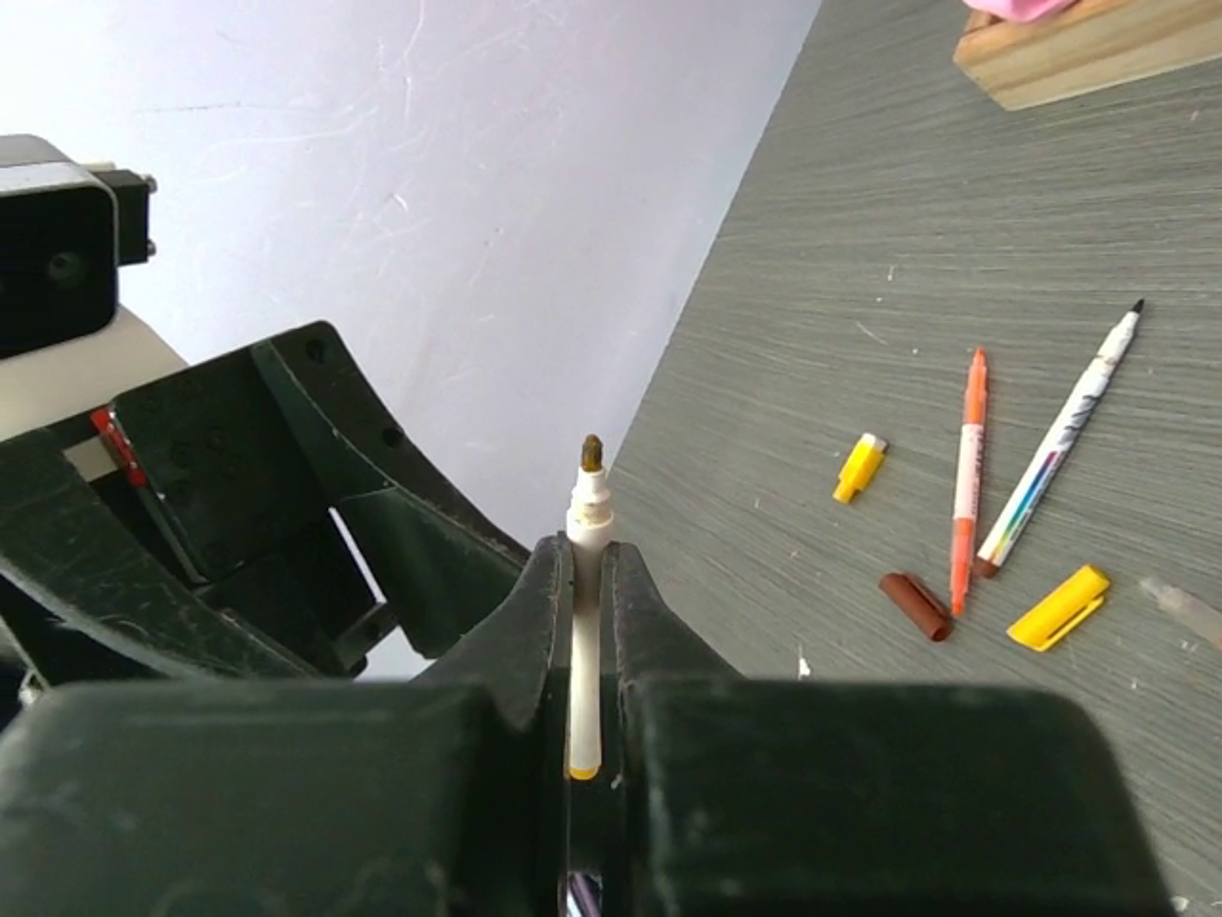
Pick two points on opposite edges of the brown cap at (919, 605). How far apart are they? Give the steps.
Real span: about 4.1 cm
Edge pixels: (887, 573), (948, 633)
Span in pixels = sqrt((948 - 887)^2 + (633 - 573)^2) = 86 px
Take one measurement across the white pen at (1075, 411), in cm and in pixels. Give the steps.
Real span: about 12.8 cm
Edge pixels: (988, 562), (1140, 301)
Span in pixels = sqrt((1140 - 988)^2 + (562 - 301)^2) = 302 px
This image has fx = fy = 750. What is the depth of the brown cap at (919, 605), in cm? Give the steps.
Depth = focal length * real span / span in pixels = 750 * 4.1 / 86 = 35.8 cm
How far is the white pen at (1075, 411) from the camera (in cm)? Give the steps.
Depth = focal length * real span / span in pixels = 750 * 12.8 / 302 = 31.8 cm
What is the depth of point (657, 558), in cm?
57.8
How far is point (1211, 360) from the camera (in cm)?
28.9
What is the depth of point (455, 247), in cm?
65.5
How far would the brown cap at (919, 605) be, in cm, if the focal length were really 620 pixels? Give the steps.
Depth = focal length * real span / span in pixels = 620 * 4.1 / 86 = 29.6 cm
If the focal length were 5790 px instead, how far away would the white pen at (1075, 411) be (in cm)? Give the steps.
Depth = focal length * real span / span in pixels = 5790 * 12.8 / 302 = 245.4 cm
